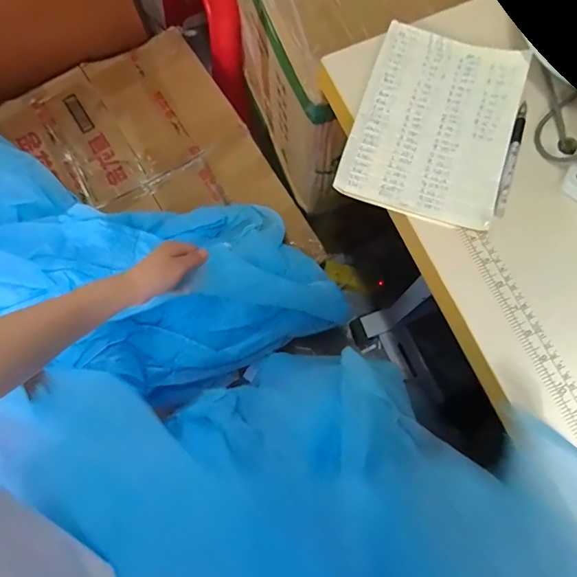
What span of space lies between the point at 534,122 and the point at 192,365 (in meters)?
0.614

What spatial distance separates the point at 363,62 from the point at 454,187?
0.183 metres

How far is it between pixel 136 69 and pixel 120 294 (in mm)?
690

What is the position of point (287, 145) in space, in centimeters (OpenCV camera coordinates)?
(-0.2, -26.3, 78.2)

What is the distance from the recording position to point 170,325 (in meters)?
0.750

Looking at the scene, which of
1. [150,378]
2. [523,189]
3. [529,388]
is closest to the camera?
[529,388]

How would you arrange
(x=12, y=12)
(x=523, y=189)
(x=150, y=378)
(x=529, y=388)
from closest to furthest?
(x=529, y=388) < (x=523, y=189) < (x=150, y=378) < (x=12, y=12)

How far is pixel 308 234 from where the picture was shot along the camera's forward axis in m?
0.840

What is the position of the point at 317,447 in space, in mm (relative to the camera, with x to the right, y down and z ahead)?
(32, 179, 476)

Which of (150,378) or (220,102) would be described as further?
(220,102)

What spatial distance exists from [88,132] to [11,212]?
282 mm

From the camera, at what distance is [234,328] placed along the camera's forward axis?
76.2 cm

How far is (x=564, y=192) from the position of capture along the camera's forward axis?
16.61 inches

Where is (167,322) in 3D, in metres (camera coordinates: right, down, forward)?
(-0.214, 0.060, 0.750)

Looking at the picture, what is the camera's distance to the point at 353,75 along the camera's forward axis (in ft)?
1.566

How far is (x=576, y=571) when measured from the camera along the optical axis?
0.899 ft

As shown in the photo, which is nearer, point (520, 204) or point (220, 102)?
point (520, 204)

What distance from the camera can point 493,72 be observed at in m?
0.451

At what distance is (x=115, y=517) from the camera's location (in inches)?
15.96

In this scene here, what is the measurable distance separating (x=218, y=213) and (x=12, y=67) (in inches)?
25.34

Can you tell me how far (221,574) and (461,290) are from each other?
0.362 metres

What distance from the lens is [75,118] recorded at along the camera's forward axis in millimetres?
927

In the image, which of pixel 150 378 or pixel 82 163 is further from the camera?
pixel 82 163
